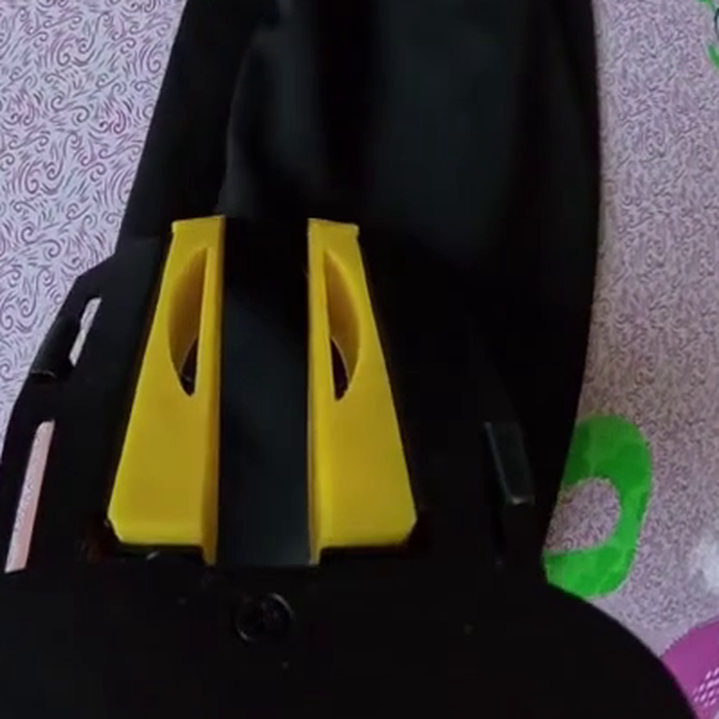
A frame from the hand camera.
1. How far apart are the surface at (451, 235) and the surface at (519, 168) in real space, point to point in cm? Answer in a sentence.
The actual distance between the surface at (451, 235) and the surface at (519, 168) is close to 4.5 cm.
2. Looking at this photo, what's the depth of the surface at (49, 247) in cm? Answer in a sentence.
The surface at (49, 247) is at a depth of 18.0 cm.
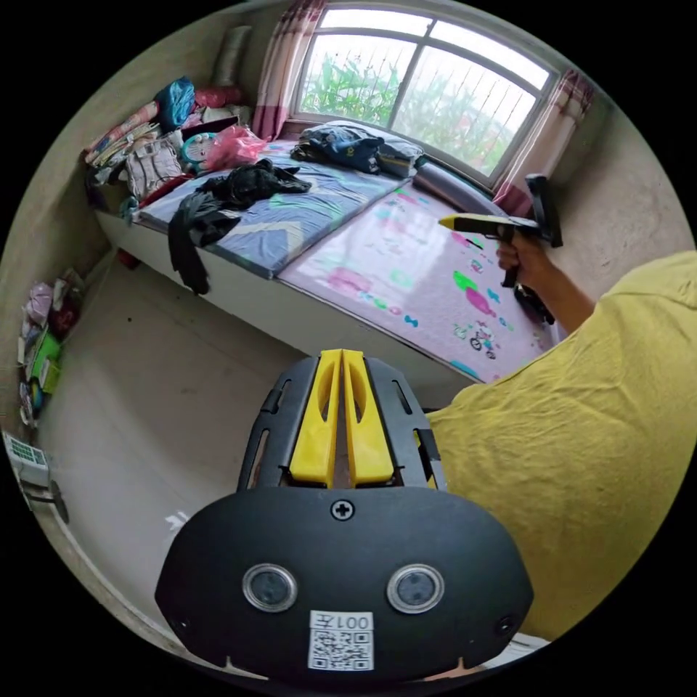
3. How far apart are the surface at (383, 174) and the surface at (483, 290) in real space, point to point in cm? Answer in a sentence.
The actual distance between the surface at (383, 174) and the surface at (483, 290) is close to 127.7 cm.
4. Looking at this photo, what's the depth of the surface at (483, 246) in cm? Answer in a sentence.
The surface at (483, 246) is at a depth of 108.2 cm.
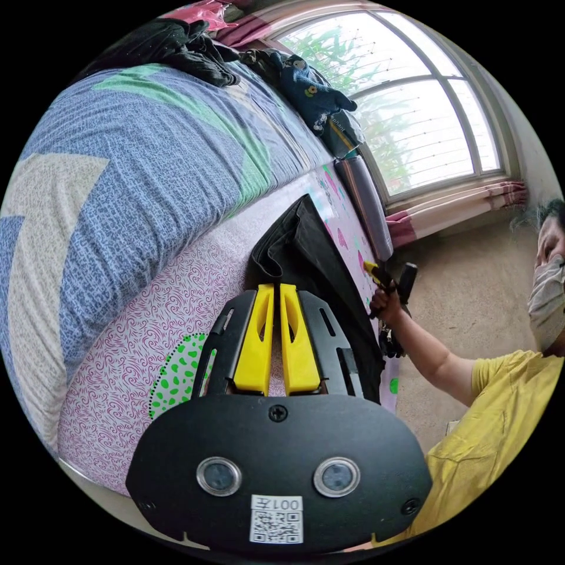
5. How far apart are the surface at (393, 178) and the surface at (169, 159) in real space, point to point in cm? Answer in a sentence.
The actual distance between the surface at (393, 178) and the surface at (169, 159) is close to 257.1 cm.
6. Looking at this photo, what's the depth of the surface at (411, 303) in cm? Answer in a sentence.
The surface at (411, 303) is at a depth of 137.3 cm.
